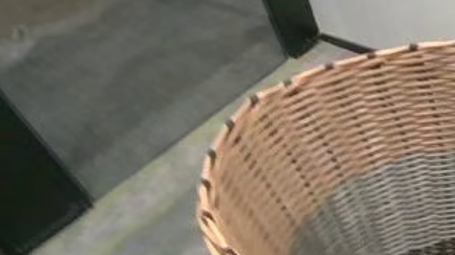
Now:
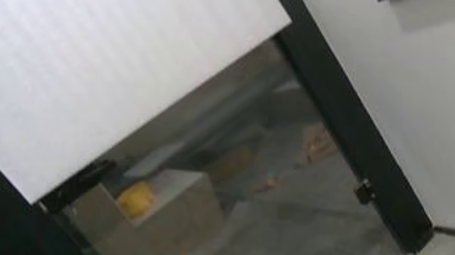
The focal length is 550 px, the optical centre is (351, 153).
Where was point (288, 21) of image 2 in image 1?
out of view
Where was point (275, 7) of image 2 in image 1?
out of view
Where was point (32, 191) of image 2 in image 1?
out of view
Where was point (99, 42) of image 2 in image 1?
out of view
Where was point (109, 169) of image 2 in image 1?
out of view
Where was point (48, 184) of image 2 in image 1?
out of view
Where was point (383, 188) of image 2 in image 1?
out of view
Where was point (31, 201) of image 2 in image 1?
out of view
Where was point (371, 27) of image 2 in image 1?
out of view
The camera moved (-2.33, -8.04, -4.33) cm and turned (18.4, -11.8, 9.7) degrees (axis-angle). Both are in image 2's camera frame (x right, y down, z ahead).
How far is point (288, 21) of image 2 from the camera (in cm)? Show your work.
Match in image 1: out of view, so can't triangulate
Estimated depth: about 188.0 cm
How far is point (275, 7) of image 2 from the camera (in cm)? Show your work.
Match in image 1: out of view, so can't triangulate
Estimated depth: about 185.1 cm
